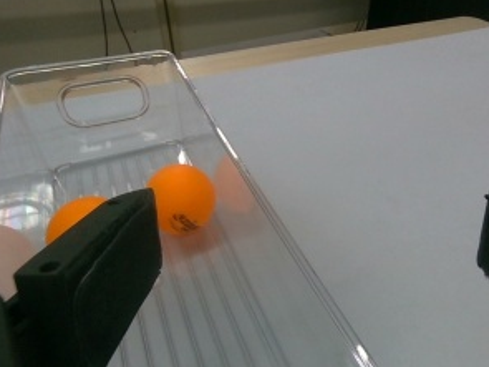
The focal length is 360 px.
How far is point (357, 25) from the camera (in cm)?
182.5
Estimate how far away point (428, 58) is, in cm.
44.1
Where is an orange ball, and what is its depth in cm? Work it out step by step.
Pixel: (181, 186)
Edge pixels: (175, 165), (193, 229)
Apparent size = √((193 - 175)² + (229 - 165)²) = 66 px
Physical size ≈ 3.7 cm
Distance = focal length × physical size / apparent size = 360 × 3.7 / 66 = 20.2 cm
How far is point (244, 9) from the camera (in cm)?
150.5
